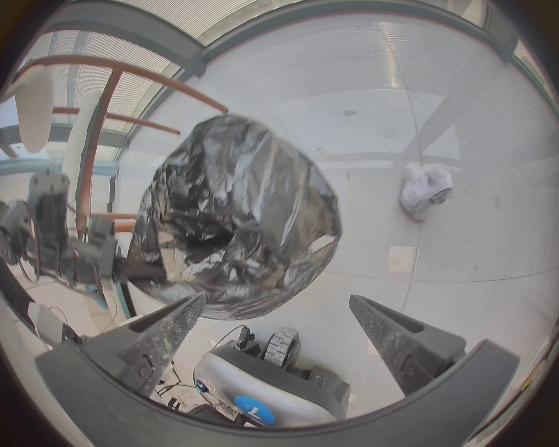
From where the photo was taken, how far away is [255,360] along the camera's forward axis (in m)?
0.277

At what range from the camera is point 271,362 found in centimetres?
28.6

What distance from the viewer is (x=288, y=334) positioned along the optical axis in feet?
1.192
